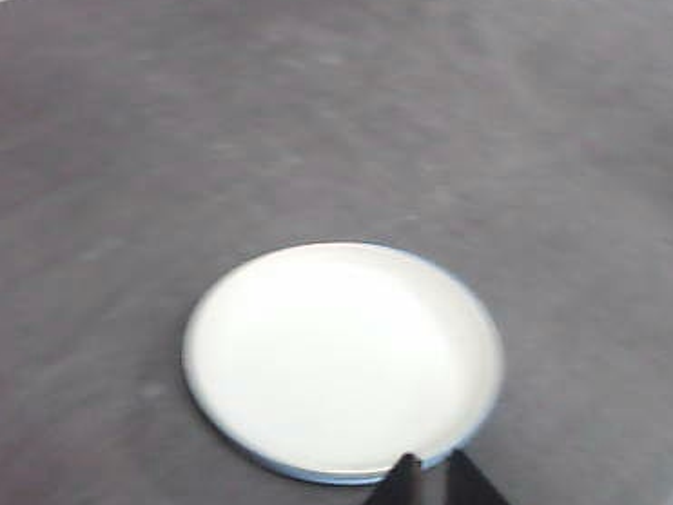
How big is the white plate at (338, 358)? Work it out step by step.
Actual size ≈ 21.4 cm
Edge pixels: (184, 363), (501, 363)
Apparent size = 501 - 184 = 317 px
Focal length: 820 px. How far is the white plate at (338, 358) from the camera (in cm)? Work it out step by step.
Depth = focal length · actual size / apparent size = 820 · 21.4 / 317 = 55.4 cm
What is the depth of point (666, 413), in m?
0.57
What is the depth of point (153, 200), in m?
0.66
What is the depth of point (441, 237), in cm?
66.5
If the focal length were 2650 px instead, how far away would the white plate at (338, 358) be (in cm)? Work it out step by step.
Depth = focal length · actual size / apparent size = 2650 · 21.4 / 317 = 178.9 cm
